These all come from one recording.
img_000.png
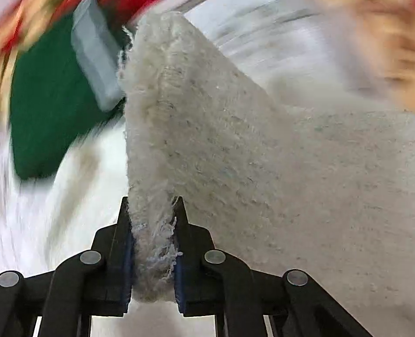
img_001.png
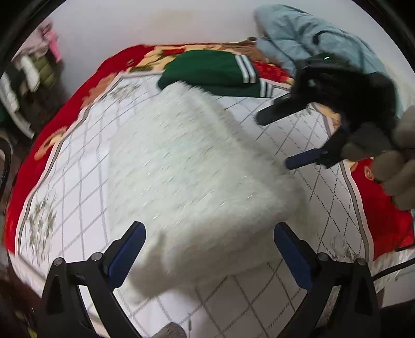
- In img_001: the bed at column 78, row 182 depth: 25.2 cm
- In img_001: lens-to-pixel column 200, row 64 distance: 40.1 cm
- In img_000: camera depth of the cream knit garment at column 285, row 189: 18.1 cm
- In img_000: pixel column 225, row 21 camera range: 26.5 cm
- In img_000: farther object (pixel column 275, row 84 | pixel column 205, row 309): Pixel column 275, row 84
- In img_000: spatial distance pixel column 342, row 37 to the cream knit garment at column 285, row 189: 15.7 cm
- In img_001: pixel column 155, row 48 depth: 72.9 cm
